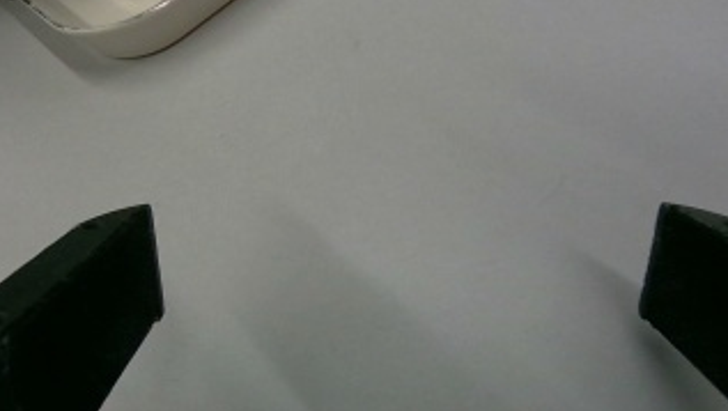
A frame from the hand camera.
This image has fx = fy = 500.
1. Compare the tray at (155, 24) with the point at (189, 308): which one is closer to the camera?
point at (189, 308)
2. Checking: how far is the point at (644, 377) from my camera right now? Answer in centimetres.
9.6
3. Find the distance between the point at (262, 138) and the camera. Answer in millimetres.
143
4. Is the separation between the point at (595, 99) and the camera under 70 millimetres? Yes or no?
No.
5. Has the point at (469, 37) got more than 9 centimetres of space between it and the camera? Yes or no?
Yes.
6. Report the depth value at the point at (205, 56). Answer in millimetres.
167
